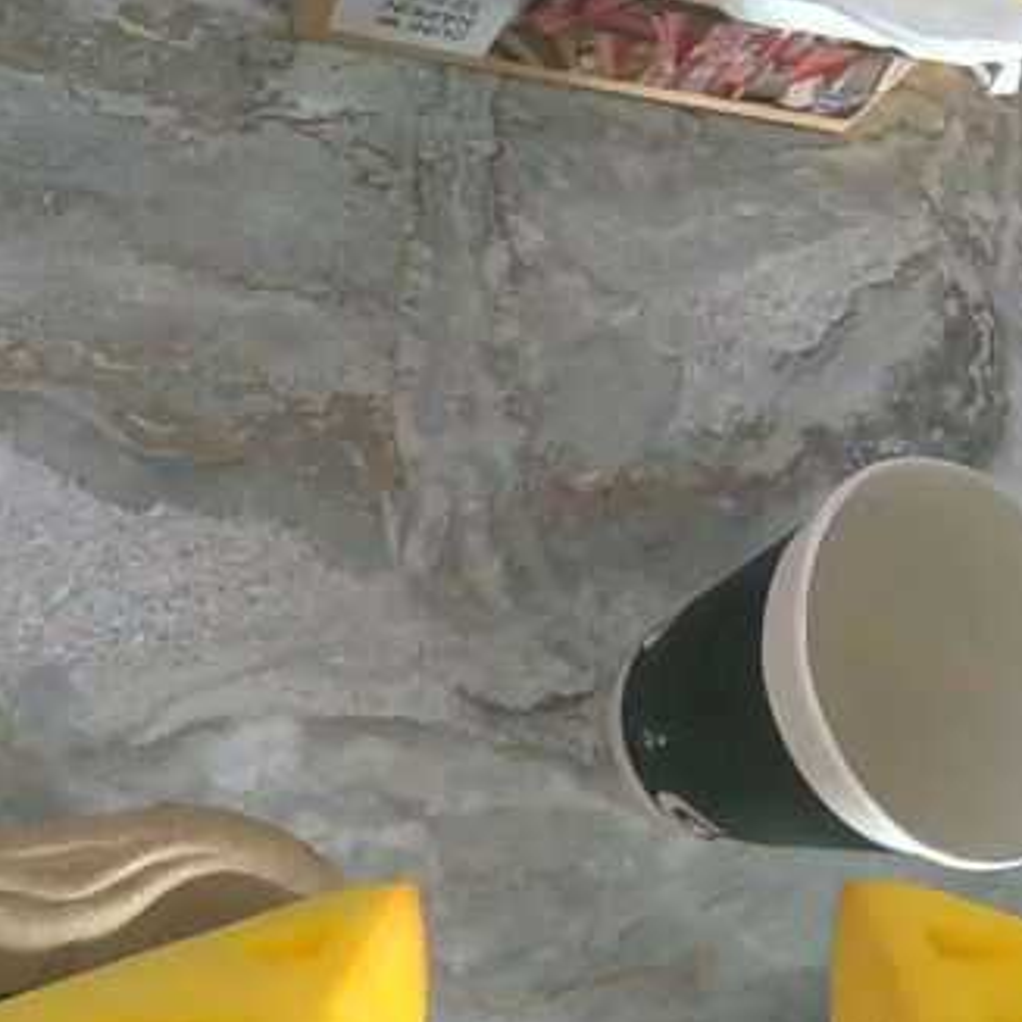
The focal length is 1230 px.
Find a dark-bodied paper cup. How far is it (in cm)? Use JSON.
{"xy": [804, 679], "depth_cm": 24.2}
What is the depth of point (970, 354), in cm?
45.8
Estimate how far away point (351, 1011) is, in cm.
7.2
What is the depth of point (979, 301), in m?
0.47
